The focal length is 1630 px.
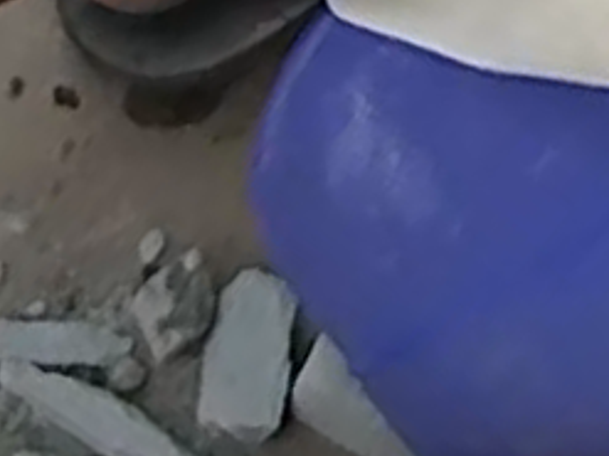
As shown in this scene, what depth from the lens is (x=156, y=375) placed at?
0.522 m

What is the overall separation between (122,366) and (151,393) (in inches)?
0.51

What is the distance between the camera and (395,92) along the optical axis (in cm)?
28.0

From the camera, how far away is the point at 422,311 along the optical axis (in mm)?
280

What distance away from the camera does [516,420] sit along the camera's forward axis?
282 mm

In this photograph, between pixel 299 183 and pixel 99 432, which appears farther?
pixel 99 432

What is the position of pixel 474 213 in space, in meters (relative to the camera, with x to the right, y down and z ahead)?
(0.028, -0.002, 0.270)

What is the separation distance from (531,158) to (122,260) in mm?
293

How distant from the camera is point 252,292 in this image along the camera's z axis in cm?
51.7

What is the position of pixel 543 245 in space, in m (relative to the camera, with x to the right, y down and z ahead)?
(0.039, 0.003, 0.265)

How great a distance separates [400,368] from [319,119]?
4.7cm

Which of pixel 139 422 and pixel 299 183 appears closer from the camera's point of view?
pixel 299 183

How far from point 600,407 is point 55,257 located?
0.298 meters

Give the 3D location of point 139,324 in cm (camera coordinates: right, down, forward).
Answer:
(-5.3, 3.1, 52.7)

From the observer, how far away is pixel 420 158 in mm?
276

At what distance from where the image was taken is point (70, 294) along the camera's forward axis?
53.7 cm

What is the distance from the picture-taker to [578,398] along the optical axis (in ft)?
0.906

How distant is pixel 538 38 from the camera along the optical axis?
9.54 inches

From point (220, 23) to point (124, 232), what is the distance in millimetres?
77

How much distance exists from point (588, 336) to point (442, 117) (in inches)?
1.74
